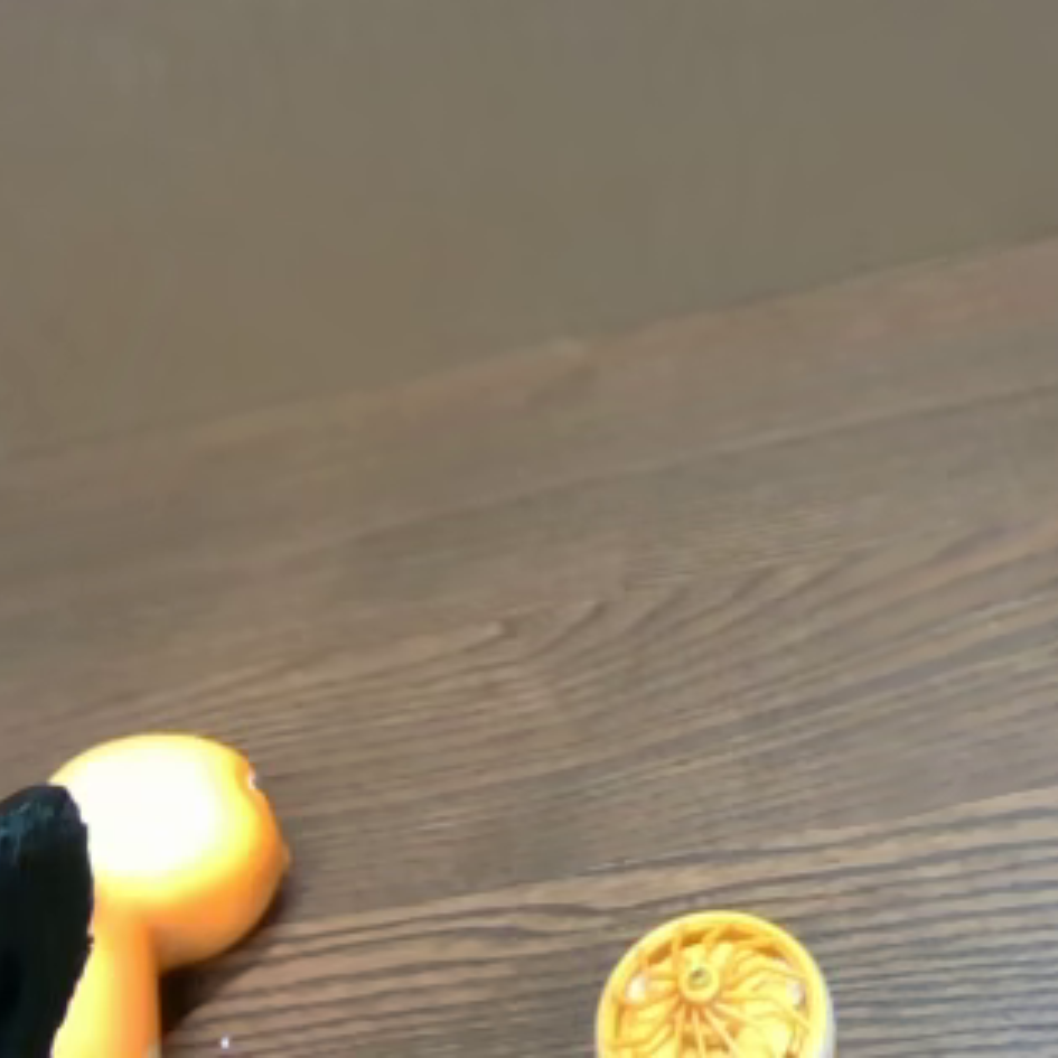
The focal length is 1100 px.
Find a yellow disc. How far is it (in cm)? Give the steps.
Location: (717, 985)
Edges: (606, 984), (824, 984)
Span in pixels = 824 - 606 = 218 px
Real span ≈ 4.8 cm
Depth = focal length * real span / span in pixels = 1100 * 4.8 / 218 = 24.2 cm
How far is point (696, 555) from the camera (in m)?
0.41
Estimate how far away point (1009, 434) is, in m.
0.43
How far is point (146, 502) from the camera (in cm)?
55.8
